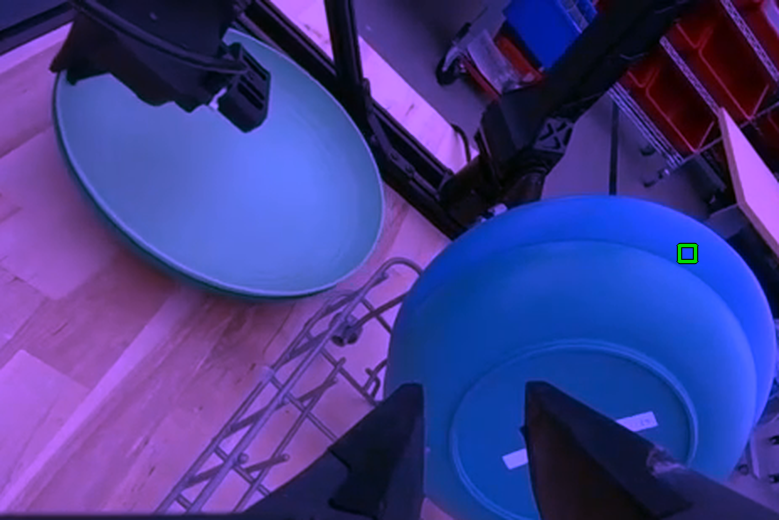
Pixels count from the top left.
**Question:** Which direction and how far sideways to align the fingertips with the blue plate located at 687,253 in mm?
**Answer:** 134 to the right

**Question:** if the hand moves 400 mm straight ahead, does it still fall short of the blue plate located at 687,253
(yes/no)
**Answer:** no

